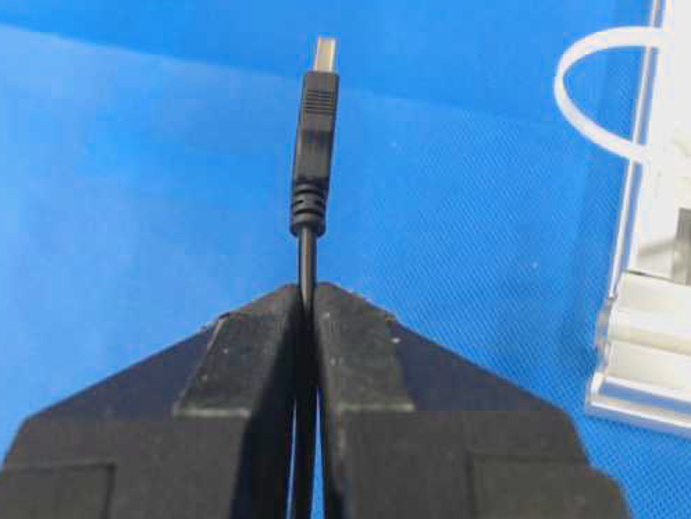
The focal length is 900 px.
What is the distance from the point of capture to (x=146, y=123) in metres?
0.291

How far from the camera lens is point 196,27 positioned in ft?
1.017

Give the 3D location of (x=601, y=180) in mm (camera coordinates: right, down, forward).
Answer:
(76, -24, 272)

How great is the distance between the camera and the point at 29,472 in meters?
0.072

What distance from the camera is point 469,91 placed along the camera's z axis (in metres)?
0.290

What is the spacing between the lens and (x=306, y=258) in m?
0.158

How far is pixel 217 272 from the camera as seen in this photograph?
0.267 metres

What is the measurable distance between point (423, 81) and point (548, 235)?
0.067m

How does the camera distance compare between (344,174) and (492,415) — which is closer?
(492,415)

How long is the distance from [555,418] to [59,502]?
43mm

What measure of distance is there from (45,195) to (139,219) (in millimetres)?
33

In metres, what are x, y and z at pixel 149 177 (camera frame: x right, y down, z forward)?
(-0.062, -0.026, 0.282)

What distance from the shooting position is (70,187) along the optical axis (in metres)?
0.282

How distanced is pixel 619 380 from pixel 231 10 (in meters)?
0.180

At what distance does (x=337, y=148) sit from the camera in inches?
11.21

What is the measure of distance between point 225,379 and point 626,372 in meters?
0.154

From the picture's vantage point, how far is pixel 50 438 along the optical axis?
7.7 cm

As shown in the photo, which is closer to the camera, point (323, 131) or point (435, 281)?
point (323, 131)

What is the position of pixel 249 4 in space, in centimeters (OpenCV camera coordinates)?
(-3.3, -8.8, 31.3)

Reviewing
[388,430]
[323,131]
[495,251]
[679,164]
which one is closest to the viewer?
[388,430]

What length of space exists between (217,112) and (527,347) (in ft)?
0.407

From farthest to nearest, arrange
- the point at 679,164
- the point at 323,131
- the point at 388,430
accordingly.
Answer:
the point at 679,164, the point at 323,131, the point at 388,430

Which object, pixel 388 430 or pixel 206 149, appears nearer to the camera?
pixel 388 430
